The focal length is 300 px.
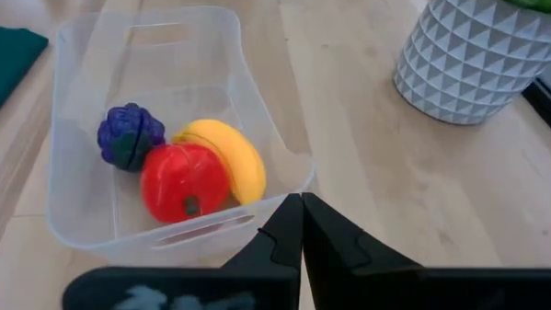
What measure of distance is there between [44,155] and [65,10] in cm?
22.3

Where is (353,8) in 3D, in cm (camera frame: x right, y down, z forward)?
(12.1, -22.6, 46.0)

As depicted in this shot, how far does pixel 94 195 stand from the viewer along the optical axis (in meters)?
0.23

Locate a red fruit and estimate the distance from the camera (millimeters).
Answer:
[182, 181], 190 millimeters

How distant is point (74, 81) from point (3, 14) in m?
0.15

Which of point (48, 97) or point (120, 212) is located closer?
point (120, 212)

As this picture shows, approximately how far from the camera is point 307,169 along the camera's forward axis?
0.889ft

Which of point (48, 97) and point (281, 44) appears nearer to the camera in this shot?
point (48, 97)

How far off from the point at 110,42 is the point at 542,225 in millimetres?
475

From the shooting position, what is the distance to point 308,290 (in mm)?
211

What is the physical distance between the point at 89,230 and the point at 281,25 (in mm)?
333

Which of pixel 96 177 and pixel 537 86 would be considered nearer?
pixel 96 177

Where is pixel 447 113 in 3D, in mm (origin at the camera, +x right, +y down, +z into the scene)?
(184, -44, 320)

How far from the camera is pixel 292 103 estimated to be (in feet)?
1.04

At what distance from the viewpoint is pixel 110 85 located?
297mm

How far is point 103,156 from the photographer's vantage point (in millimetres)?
214

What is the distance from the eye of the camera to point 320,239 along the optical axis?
76 mm

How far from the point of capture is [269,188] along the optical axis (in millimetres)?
254

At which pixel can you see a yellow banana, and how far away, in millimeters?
[235, 153], 223 millimeters
